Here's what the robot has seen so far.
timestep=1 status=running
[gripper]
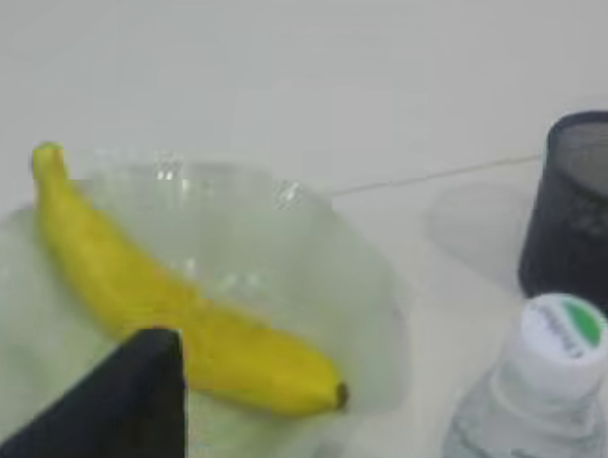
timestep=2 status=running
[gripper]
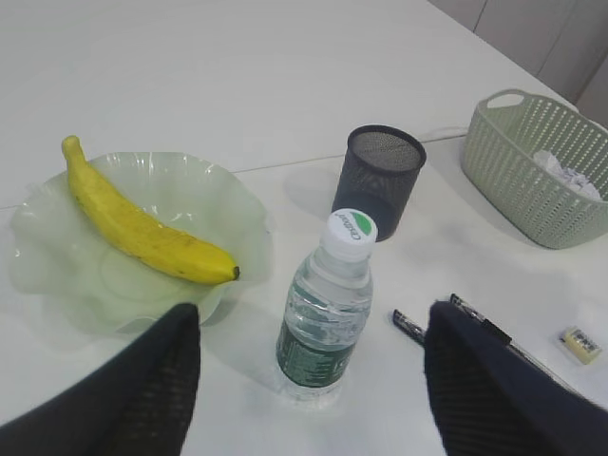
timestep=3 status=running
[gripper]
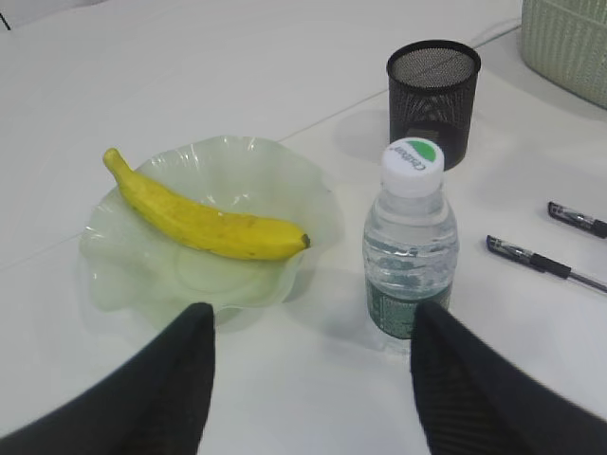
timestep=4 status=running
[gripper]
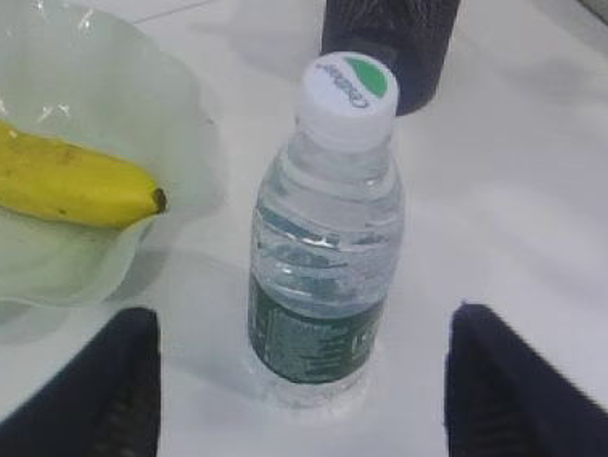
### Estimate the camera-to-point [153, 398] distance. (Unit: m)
Approximately 0.12m.

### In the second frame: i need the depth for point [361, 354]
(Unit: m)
0.42m.

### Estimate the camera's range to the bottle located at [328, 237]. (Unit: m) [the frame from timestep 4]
Estimated at 0.28m.

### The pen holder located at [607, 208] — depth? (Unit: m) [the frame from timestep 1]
Somewhere near 0.47m.

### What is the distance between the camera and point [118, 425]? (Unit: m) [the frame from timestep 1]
It's about 0.10m away.

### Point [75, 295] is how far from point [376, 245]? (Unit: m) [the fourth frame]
Around 0.17m, point to point.

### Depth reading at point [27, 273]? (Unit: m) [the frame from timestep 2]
Approximately 0.37m.

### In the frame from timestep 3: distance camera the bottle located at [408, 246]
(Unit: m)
Roughly 0.27m.

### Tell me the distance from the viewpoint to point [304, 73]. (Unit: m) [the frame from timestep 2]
0.79m from the camera.

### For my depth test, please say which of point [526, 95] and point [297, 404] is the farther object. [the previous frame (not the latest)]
Point [526, 95] lies farther out.

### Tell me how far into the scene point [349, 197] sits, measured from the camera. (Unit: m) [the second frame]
About 0.50m from the camera.

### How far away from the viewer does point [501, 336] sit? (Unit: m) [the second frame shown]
Around 0.45m.

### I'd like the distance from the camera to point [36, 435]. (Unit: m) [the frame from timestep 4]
I'd estimate 0.08m.

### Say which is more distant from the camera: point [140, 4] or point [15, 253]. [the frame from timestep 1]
My answer is point [140, 4].

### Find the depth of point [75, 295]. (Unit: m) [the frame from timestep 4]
Point [75, 295] sits about 0.38m away.

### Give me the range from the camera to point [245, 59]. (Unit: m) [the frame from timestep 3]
It's 0.68m away.

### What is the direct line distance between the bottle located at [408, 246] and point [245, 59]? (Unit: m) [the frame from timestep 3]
0.50m

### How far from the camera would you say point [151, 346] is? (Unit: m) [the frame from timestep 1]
Maybe 0.11m.

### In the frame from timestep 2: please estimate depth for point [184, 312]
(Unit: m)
Maybe 0.11m.

